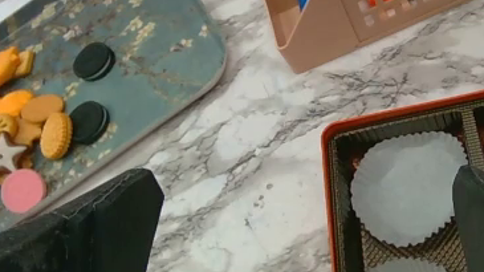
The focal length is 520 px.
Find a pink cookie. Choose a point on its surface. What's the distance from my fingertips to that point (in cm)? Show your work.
Where the fingertips would meet: at (300, 182), depth ≈ 14.9 cm
Pink cookie: at (23, 189), depth ≈ 51.4 cm
Forward = object depth − fingertip depth = 51.4 − 14.9 = 36.5 cm
Right of the fingertips ≈ -29.1 cm
Down from the fingertips ≈ 5.5 cm
Straight-line distance = √(forward² + right² + down²) = √(36.5² + (-29.1)² + 5.5²) = 47.0 cm
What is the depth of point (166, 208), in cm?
47.3
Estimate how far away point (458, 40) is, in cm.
45.7
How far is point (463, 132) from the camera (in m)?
0.386
